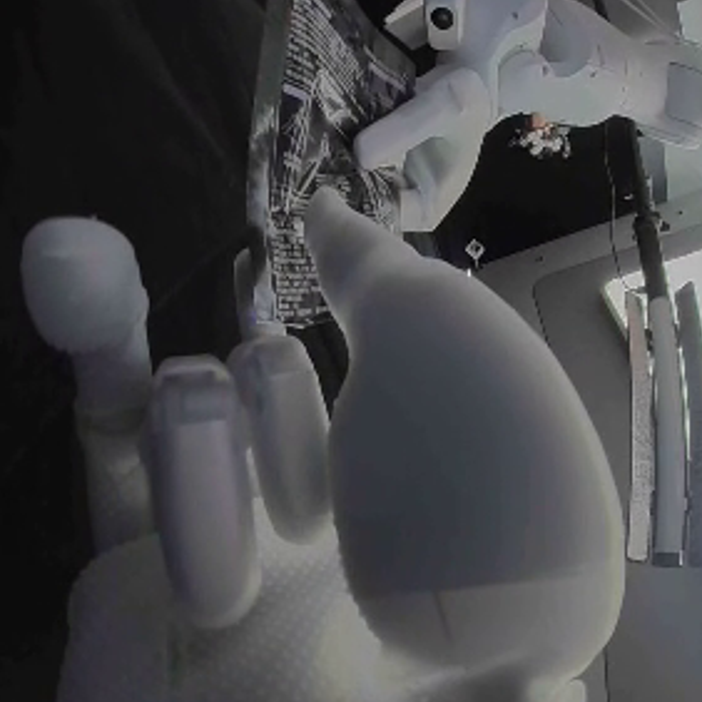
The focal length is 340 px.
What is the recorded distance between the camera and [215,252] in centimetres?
70.0

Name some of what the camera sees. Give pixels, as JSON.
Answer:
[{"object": "packet", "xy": [294, 130]}]

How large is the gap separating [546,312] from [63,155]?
8.305ft

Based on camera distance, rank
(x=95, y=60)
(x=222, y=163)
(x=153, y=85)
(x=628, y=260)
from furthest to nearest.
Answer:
(x=628, y=260), (x=222, y=163), (x=153, y=85), (x=95, y=60)

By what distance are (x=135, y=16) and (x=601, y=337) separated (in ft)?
8.059

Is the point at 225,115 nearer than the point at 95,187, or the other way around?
the point at 95,187

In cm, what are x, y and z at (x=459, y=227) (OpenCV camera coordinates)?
(97.8, -88.2, 283.0)

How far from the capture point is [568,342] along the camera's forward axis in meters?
1.854

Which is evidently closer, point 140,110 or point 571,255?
point 140,110

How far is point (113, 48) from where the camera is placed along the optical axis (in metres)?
0.467

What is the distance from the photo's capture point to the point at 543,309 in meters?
2.149

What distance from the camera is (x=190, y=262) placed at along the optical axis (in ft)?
2.063

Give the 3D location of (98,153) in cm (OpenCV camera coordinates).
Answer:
(-45.1, -27.5, 45.0)

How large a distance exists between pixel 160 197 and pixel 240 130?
1.229 feet

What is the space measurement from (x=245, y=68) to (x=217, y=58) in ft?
0.447

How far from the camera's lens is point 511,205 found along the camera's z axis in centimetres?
263.7

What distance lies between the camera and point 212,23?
766 mm

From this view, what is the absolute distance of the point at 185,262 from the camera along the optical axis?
61.5 cm
